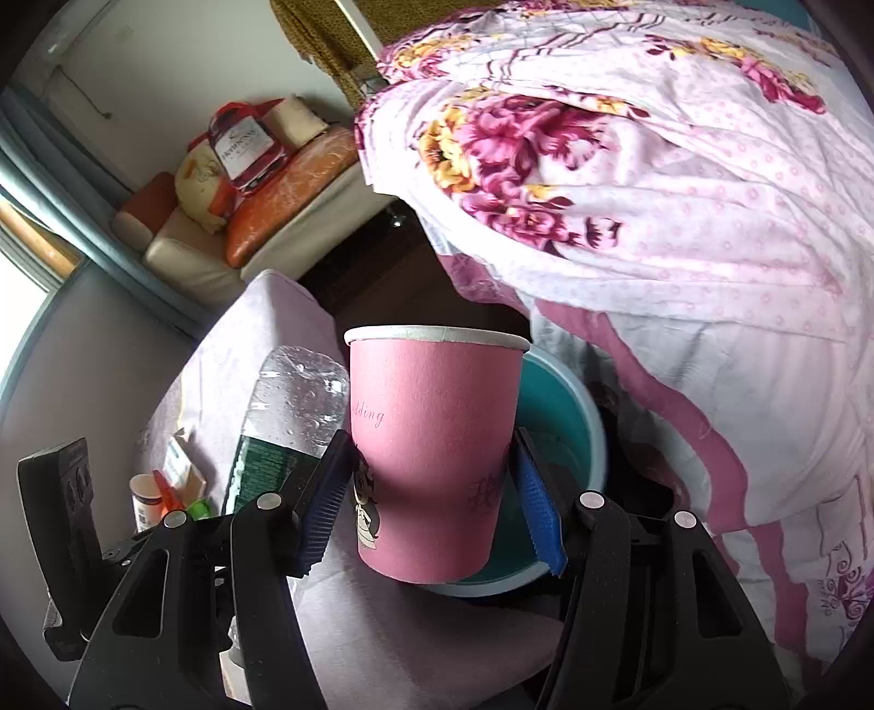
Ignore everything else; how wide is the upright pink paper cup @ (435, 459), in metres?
0.048 metres.
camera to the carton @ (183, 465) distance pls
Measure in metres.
0.329 metres.
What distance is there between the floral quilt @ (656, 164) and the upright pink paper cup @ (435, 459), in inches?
8.6 inches.
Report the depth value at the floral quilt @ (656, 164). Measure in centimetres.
15.5 centimetres.
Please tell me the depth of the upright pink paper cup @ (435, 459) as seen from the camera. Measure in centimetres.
9.1 centimetres.
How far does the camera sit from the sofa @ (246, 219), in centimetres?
104.1 centimetres.
